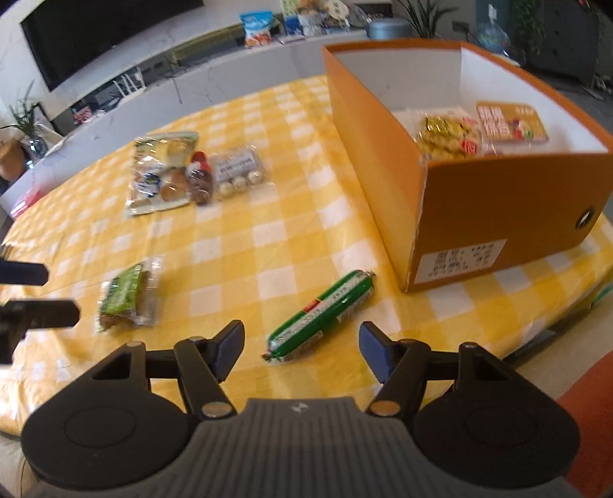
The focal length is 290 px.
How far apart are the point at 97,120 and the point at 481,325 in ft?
6.659

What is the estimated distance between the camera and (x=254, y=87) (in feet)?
4.756

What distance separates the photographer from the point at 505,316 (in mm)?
174

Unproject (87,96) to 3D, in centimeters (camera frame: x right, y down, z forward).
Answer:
(-149.6, -113.8, 133.2)

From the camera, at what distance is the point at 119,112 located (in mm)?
1315

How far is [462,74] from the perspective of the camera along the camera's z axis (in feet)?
1.029

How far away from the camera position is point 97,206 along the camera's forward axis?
0.384 metres

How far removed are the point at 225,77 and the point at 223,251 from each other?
5.080 feet

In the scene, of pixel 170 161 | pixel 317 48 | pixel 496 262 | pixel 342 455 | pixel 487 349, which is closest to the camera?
pixel 342 455

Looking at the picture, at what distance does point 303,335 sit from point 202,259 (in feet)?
0.440

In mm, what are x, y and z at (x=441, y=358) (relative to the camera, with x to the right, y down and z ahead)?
(46, 33, 83)

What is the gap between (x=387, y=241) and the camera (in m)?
0.222

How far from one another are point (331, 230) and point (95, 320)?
26.2 centimetres

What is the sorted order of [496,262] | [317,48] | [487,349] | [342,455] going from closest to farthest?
[342,455], [487,349], [496,262], [317,48]

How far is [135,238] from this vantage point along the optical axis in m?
0.307

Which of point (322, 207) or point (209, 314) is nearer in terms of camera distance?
point (209, 314)

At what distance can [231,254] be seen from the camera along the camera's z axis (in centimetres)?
25.9

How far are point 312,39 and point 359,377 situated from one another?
5.667ft

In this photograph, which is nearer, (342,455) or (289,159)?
(342,455)

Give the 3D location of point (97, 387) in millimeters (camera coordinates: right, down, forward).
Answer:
(-53, 33, 54)

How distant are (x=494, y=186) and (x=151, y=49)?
200.9 centimetres

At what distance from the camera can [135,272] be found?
0.756 feet

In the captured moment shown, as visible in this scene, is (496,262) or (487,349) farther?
(496,262)
